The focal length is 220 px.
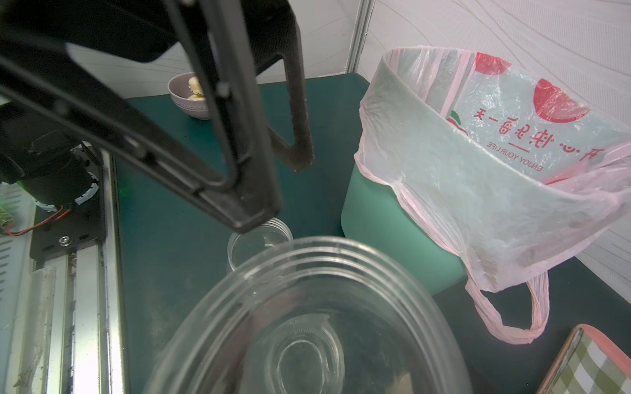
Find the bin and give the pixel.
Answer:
(382,245)

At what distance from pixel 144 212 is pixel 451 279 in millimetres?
445

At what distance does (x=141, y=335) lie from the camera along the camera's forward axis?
26.0 centimetres

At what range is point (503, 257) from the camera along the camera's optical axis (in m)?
0.17

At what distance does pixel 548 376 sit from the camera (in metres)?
0.31

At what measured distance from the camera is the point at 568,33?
0.40 meters

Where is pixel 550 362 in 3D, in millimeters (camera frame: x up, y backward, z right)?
(-236, -324, 333)

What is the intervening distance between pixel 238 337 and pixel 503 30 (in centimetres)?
68.3

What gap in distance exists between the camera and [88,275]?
28.8cm

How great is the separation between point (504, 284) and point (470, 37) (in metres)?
0.56

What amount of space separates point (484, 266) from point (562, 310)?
36.4cm

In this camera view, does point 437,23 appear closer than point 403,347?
No

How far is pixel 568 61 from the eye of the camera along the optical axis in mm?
408

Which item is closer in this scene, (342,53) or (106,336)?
(106,336)

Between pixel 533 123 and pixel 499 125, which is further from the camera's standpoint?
pixel 499 125

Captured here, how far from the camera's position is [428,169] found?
0.17m

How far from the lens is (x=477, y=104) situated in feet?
1.00

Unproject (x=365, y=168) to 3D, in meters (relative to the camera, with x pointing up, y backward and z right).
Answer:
(0.021, -0.218, 0.042)
